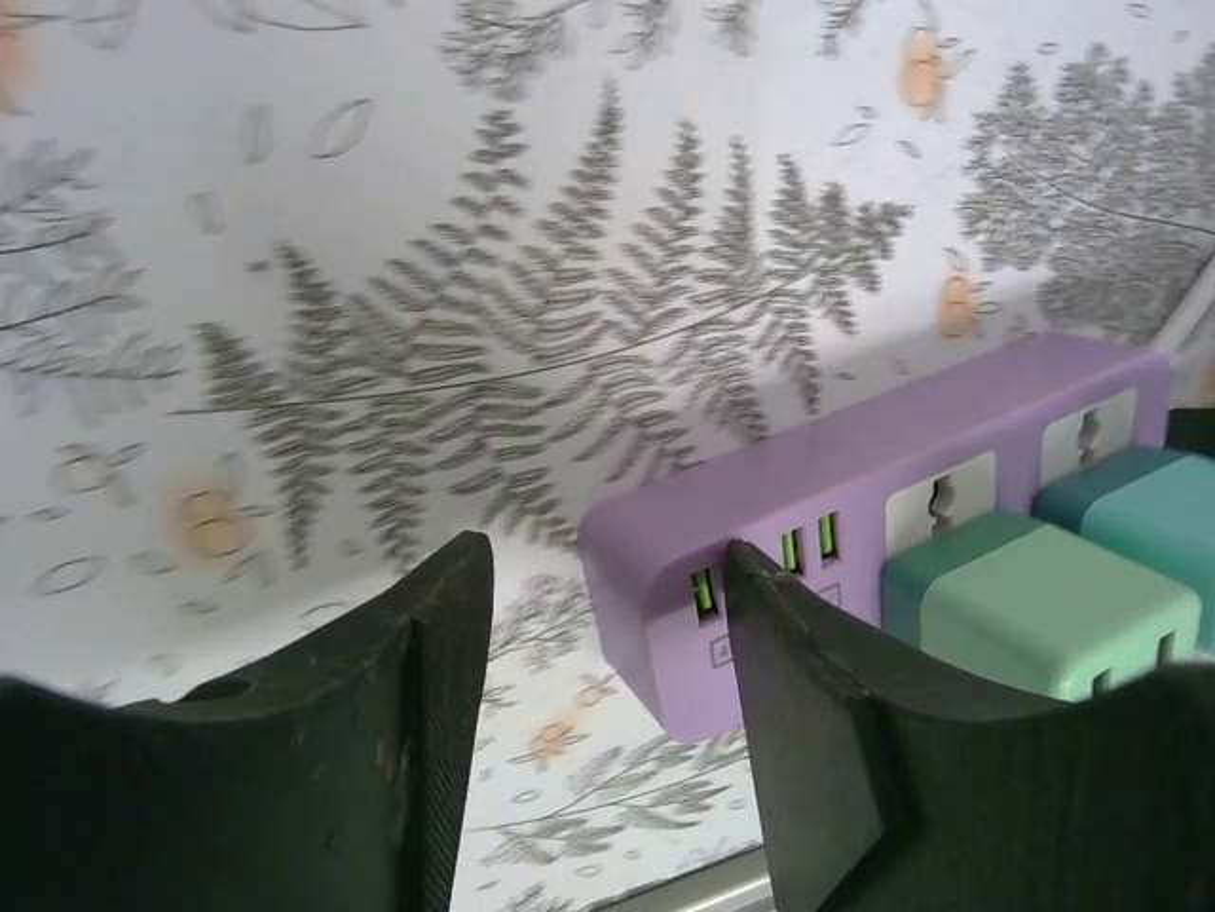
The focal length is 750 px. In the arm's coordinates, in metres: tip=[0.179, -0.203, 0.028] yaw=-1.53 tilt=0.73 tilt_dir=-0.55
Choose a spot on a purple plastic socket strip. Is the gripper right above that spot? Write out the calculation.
Purple plastic socket strip: at (838, 466)
Going straight down, the gripper lands at: (606, 551)
Offset right in the image ≈ 0.055 m
Offset up in the image ≈ 0.012 m
Image right, in the arm's axes = (cos(yaw), sin(yaw)) = (cos(-1.53), sin(-1.53)) = (0.041, -0.999)
Image up, in the arm's axes = (-sin(yaw), cos(yaw)) = (0.999, 0.041)
Move = offset right · image right + offset up · image up = 0.055 · (0.041, -0.999) + 0.012 · (0.999, 0.041) = (0.014, -0.054) m
New position = tip + move = (0.179, -0.203) + (0.014, -0.054) = (0.193, -0.257) m
Distance to move = √(0.014² + (-0.054)²) = 0.056 m
Lined up (within 0.02 m)? 0.056 ≥ 0.02, so no
